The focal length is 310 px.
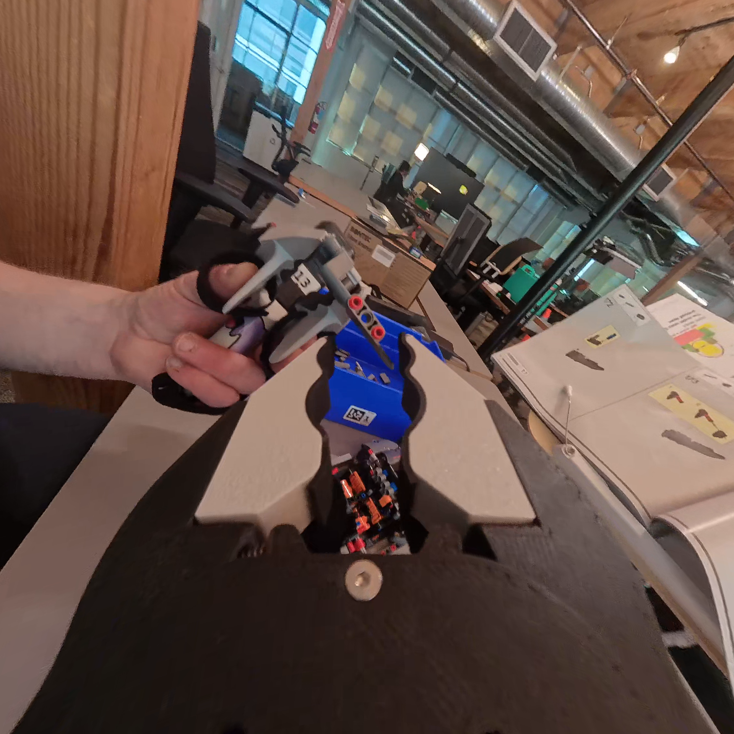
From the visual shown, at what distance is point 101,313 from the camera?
0.730ft

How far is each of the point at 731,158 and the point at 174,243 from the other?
21.078 ft

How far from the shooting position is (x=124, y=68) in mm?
373

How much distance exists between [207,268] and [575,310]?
5.145m

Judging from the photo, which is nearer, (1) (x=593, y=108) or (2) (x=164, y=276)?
(2) (x=164, y=276)

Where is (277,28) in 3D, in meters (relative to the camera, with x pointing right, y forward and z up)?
(-1.347, 4.646, 5.101)

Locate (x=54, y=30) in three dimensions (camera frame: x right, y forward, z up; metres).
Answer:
(-0.354, 0.349, 0.382)

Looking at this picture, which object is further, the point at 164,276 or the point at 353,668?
the point at 164,276

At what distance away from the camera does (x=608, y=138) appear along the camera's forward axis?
4061 mm

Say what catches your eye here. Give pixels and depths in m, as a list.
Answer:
- open instruction booklet (615,397): 0.373 m
- grey beam (363,317): 0.137 m
- blue bin (369,393): 0.406 m

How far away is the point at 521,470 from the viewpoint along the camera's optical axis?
72 mm

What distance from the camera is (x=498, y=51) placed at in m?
3.538

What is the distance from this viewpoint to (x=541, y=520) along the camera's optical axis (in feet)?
0.204

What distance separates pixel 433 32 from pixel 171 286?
6287 millimetres

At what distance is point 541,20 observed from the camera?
12.404ft

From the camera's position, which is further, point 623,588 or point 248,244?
point 248,244

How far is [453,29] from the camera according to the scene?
424.8 centimetres

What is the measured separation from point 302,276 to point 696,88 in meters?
5.625
